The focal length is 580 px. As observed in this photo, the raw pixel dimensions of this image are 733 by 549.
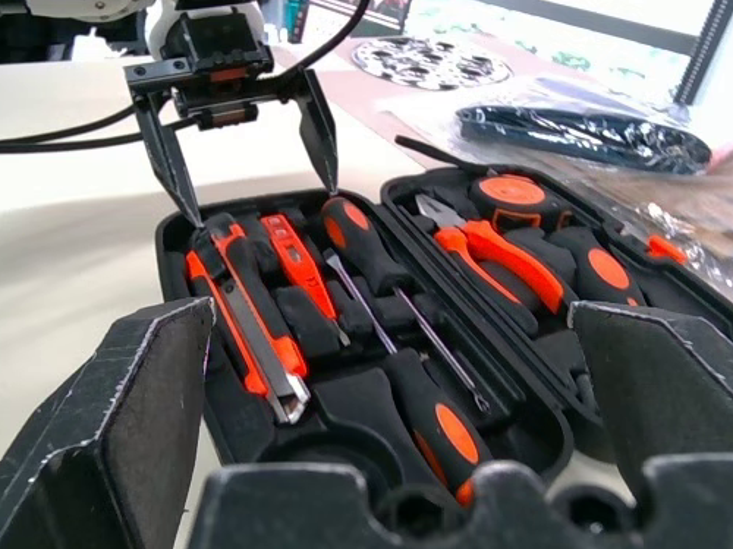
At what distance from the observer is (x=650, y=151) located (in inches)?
18.92

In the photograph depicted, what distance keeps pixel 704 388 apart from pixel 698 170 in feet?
1.596

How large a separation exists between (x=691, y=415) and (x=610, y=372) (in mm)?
20

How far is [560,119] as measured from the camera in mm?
512

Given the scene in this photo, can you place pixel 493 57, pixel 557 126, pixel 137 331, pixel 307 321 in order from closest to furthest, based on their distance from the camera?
pixel 137 331
pixel 307 321
pixel 557 126
pixel 493 57

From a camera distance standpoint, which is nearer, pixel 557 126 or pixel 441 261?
pixel 441 261

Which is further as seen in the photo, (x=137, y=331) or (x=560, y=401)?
(x=560, y=401)

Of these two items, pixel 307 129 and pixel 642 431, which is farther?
pixel 307 129

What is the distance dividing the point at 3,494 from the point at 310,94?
0.320 m

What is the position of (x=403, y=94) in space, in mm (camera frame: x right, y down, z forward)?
(43, -209, 684)

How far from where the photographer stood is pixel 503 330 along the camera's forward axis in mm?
296

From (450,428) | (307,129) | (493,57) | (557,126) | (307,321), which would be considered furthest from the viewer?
(493,57)

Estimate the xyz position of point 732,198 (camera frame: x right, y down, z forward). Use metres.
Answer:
(0.301, -0.063, 0.483)

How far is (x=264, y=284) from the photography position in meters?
0.337

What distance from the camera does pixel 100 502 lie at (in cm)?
5.9

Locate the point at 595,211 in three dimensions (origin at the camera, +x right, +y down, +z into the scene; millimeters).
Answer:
(161, -44, 412)

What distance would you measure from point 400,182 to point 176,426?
0.359m

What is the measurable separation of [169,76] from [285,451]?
203mm

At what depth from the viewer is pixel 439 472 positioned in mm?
238

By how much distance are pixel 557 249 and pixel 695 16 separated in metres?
0.682

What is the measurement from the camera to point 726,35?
32.48 inches

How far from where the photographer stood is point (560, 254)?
0.365 m

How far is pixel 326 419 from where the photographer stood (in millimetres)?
254
